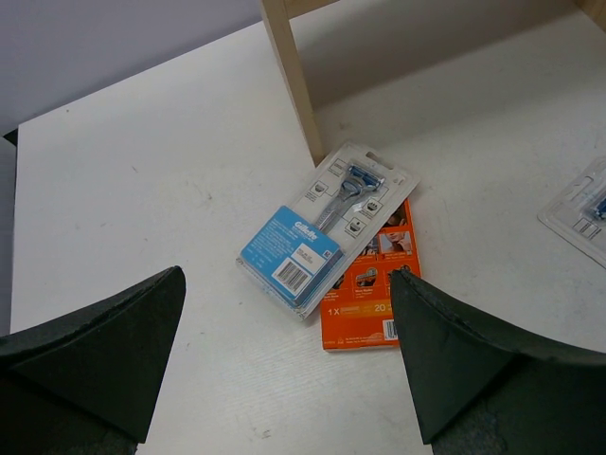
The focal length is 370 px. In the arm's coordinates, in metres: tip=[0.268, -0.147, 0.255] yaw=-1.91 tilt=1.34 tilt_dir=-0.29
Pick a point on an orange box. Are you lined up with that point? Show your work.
Orange box: pixel (356, 307)
Spot straight below the gripper: (343, 351)
Gap right in the image ≈ 0.013 m
Gap up in the image ≈ 0.039 m
Image right, in the arm's axes = (cos(yaw), sin(yaw)) = (cos(-1.91), sin(-1.91)) = (-0.333, -0.943)
Image up, in the arm's axes = (-sin(yaw), cos(yaw)) = (0.943, -0.333)
Move = gap right × image right + gap up × image up = 0.013 × (-0.333, -0.943) + 0.039 × (0.943, -0.333) = (0.032, -0.025) m
New position = tip + move = (0.268, -0.147) + (0.032, -0.025) = (0.300, -0.172) m
Distance to move = √(0.032² + (-0.025)²) = 0.041 m
Lined up (within 0.02 m)? 0.041 ≥ 0.02, so no
